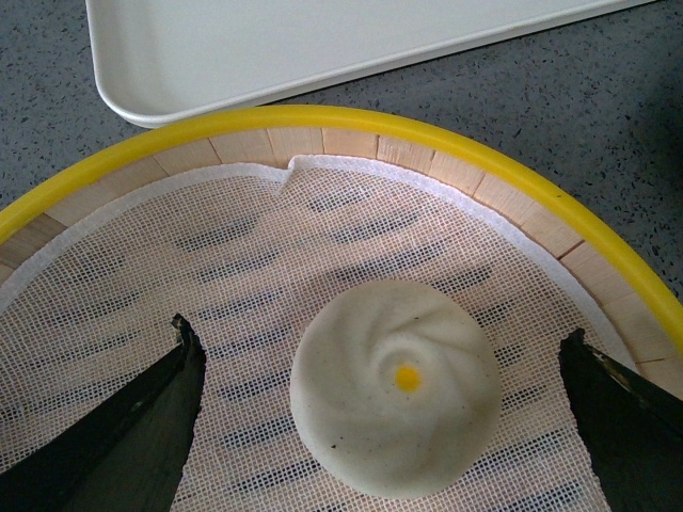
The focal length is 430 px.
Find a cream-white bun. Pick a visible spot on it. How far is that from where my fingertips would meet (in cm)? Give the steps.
Where the fingertips would meet: pixel (378, 352), depth: about 10.2 cm
Cream-white bun: pixel (395, 392), depth: about 9.9 cm
Ahead = object depth - fingertip depth = 9.9 - 10.2 = -0.3 cm
Right of the fingertips: about 0.4 cm
Down from the fingertips: about 0.9 cm
Total distance = sqrt(ahead^2 + right^2 + down^2) = sqrt((-0.3)^2 + 0.4^2 + 0.9^2) = 1.0 cm
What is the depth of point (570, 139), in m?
0.190
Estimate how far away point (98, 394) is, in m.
0.133
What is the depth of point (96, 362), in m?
0.136
